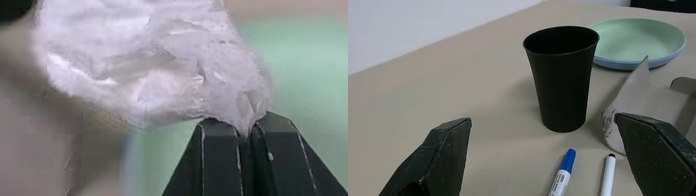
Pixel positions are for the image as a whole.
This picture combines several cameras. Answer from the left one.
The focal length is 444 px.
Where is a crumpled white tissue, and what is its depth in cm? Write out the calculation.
Pixel: (148, 52)
Opposite edges: (36, 7), (271, 89)
Size in the image = √((271 − 36)² + (89 − 7)²) = 249 px
Actual size ≈ 6.3 cm
Distance = focal length × actual size ÷ size in the image = 444 × 6.3 ÷ 249 = 11.2 cm
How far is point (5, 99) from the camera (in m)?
0.230
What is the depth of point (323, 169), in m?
0.075
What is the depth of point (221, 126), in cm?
9.0
